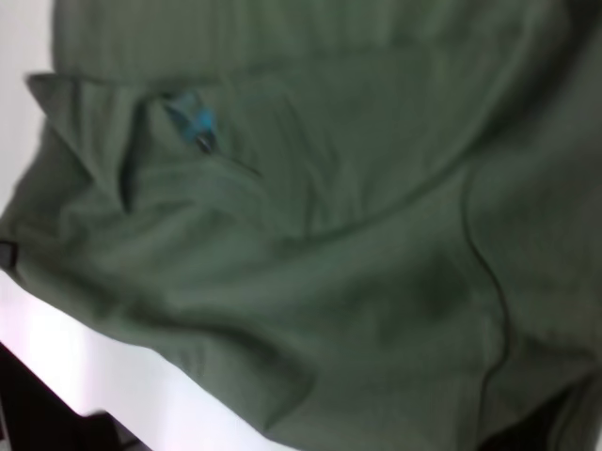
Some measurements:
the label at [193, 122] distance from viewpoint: 0.380 metres
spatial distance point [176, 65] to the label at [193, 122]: 0.052 metres
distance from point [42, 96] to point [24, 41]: 0.178 metres
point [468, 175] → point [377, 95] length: 0.064 metres
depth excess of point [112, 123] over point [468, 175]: 0.215 metres
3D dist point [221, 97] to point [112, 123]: 0.129 metres
